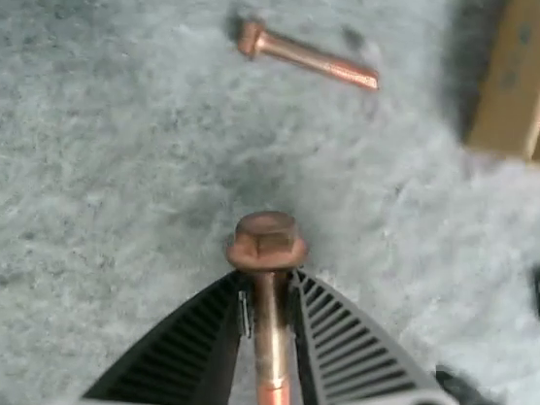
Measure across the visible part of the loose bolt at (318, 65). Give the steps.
Actual span: about 7.8 cm
Edge pixels: (235, 31), (377, 90)
Apparent span = sqrt((377 - 235)^2 + (90 - 31)^2) = 154 px
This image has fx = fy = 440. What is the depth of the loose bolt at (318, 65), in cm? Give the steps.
Distance from the camera = focal length * actual span / apparent span = 440 * 7.8 / 154 = 22.3 cm
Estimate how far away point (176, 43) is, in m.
0.218
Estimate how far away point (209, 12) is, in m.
0.216
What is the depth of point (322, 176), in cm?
24.1
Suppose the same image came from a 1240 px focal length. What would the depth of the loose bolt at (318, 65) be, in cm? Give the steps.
Distance from the camera = focal length * actual span / apparent span = 1240 * 7.8 / 154 = 62.8 cm
